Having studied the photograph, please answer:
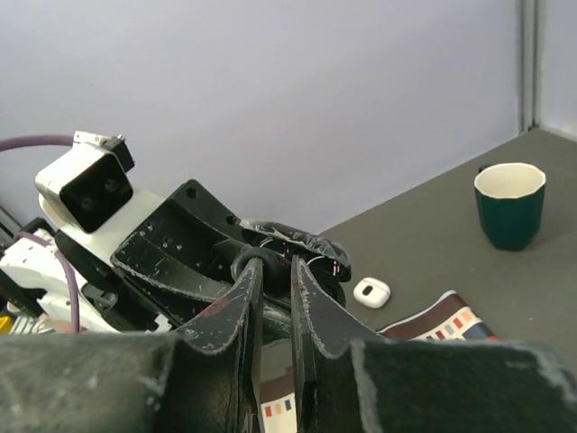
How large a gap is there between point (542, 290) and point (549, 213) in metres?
0.16

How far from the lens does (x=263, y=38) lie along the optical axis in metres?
0.58

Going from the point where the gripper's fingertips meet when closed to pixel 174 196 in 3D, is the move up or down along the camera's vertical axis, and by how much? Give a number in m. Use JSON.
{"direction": "up", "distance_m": 0.035}

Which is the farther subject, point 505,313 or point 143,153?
point 143,153

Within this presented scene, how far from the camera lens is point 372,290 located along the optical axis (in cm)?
54.2

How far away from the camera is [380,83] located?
661 mm

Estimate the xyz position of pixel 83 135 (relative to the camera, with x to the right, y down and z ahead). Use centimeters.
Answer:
(-13.8, -5.6, 23.6)

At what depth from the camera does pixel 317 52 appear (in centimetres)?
60.9

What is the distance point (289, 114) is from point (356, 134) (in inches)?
5.71

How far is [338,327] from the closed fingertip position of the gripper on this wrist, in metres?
0.07

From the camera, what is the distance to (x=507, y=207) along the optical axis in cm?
47.0

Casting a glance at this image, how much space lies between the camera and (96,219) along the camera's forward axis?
21.8cm

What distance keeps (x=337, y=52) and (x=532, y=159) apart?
0.42m

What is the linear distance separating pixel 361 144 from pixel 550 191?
336 mm

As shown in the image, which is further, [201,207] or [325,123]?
[325,123]

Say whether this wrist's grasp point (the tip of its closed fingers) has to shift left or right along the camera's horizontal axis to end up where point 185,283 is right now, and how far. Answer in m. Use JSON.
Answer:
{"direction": "left", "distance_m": 0.055}

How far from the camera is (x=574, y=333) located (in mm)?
410

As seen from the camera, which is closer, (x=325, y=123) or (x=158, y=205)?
(x=158, y=205)

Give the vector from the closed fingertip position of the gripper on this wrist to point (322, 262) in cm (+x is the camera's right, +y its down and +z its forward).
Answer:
(2.1, 0.1, 2.7)

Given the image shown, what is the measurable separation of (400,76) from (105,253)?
24.54 inches

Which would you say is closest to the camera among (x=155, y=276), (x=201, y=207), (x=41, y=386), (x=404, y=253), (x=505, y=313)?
(x=41, y=386)

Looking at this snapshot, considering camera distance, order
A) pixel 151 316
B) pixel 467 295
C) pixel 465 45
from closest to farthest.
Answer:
1. pixel 151 316
2. pixel 467 295
3. pixel 465 45

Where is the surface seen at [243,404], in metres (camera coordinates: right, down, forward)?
(-0.009, 0.036, 0.069)

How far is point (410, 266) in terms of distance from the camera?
1.893 feet

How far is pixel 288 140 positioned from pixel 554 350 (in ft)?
1.67

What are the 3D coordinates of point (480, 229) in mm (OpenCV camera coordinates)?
(318, 17, 582)

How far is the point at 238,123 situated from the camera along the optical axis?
25.08 inches
